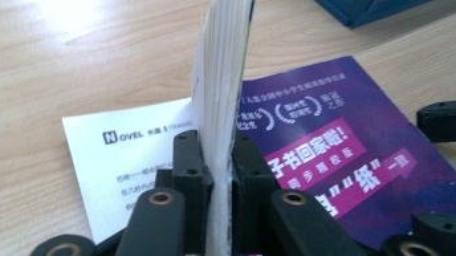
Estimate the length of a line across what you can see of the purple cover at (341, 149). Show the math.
Real size ≈ 10.2 cm
Edges: (274, 75), (408, 222)
Size in pixels = √((408 - 274)² + (222 - 75)²) = 199 px
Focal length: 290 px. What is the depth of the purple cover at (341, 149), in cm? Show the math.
Distance from the camera = focal length · real size / size in pixels = 290 · 10.2 / 199 = 14.9 cm
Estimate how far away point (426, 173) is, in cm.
14.9
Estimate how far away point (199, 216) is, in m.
0.083
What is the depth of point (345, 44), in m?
0.209
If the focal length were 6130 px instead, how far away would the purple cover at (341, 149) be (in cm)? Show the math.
Distance from the camera = focal length · real size / size in pixels = 6130 · 10.2 / 199 = 314.2 cm
